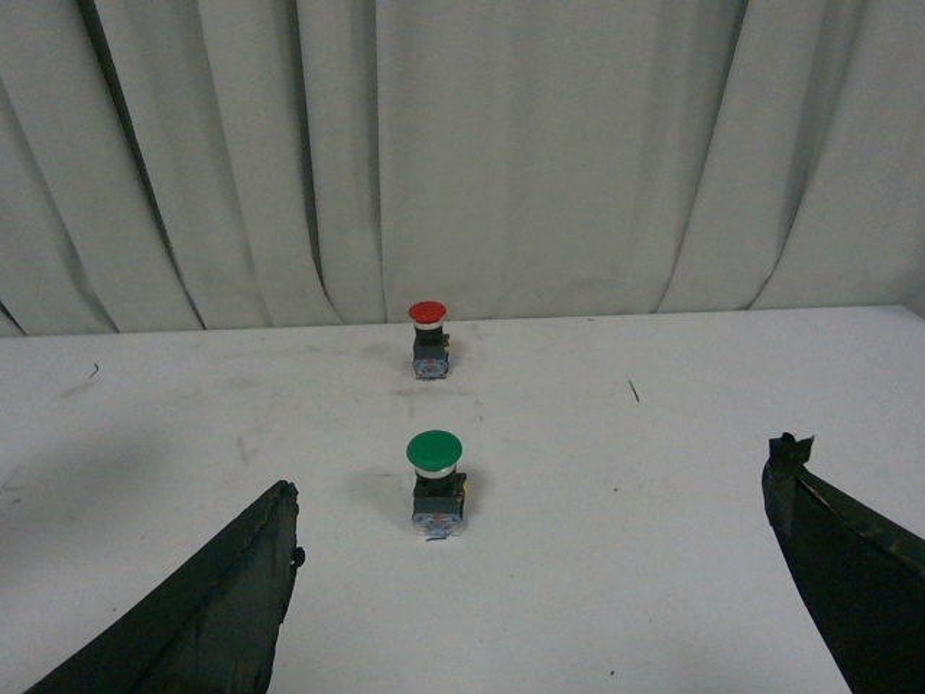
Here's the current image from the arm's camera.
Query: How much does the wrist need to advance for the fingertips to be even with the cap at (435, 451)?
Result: 9 in
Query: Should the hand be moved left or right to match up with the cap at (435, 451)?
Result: left
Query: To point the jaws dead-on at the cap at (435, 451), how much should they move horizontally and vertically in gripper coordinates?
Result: 1 in left; 7 in down
